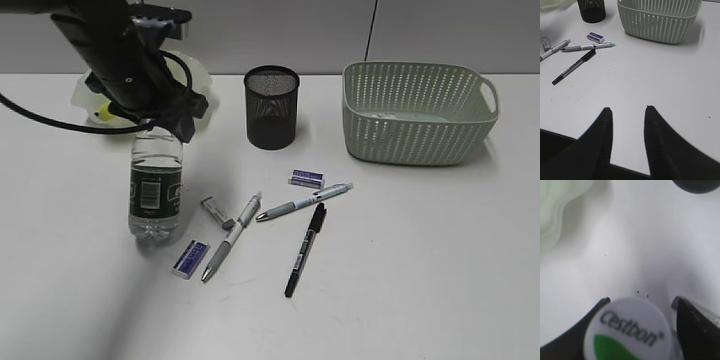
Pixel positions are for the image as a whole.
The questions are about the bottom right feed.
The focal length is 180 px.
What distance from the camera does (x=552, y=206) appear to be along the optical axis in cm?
21.0

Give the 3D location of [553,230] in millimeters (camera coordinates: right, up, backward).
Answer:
(-86, 44, -213)

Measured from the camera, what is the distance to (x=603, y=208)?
0.209 m

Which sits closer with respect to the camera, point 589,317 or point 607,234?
point 589,317

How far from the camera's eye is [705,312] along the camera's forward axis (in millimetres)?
209

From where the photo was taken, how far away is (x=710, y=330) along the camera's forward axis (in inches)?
3.16

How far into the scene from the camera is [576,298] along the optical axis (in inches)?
8.56

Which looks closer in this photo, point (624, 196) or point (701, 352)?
point (701, 352)

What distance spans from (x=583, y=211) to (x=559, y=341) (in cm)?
16.7

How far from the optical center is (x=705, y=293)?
21.3 centimetres

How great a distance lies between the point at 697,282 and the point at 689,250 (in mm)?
39

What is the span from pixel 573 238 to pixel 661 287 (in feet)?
0.382

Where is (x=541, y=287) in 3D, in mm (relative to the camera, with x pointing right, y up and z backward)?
(-99, -19, -218)

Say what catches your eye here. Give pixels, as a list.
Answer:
- white cap [628,329]

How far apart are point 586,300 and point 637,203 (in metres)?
0.126

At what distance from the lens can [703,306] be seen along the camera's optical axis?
0.214m

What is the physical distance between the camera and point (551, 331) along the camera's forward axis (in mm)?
221
